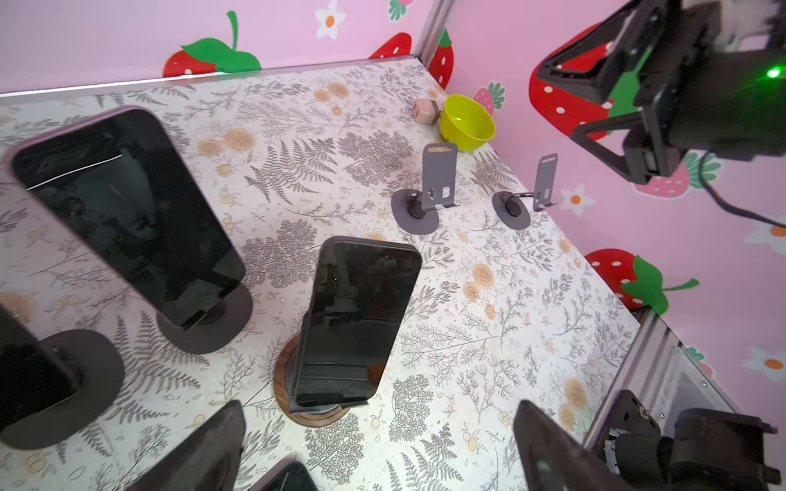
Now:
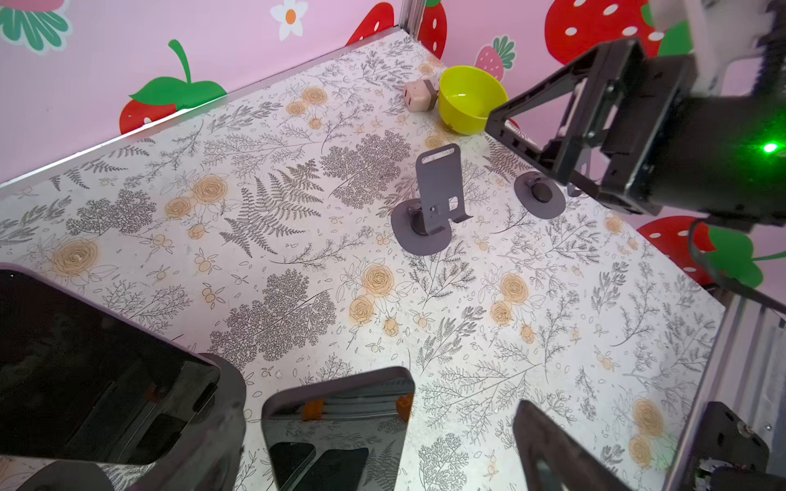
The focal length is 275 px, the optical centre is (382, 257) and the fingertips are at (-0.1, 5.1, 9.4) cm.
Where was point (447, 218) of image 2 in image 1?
[439, 204]
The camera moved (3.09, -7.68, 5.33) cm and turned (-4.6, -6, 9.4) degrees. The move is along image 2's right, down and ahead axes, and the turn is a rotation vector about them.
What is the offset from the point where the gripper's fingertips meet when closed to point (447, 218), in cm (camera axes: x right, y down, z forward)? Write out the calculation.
Match in image 1: (439, 204)
Lens distortion: small
Corrected for the turn = (439, 204) rotated by (4.6, 6, -9.4) degrees = (459, 168)
Parallax in y = 168 - 218 = -50 px
Pixels from centre = 168 - 257 = -89 px
Depth = (focal length * move down - pixels from centre * move ahead) / parallax = (275 * (-7.68) - (-89) * 5.33) / (-50) = (-2112 - (-474.37)) / (-50) = -1637.63 / (-50) = 32.8 cm
Right of the camera: about 7.8 cm
Down from the camera: about -4.3 cm
Offset = (right, down, depth) - fingertips = (7.8, -4.3, 32.8) - (-0.1, 5.1, 9.4) = (7.9, -9.4, 23.4) cm
Would closing now pinch that exact spot? no
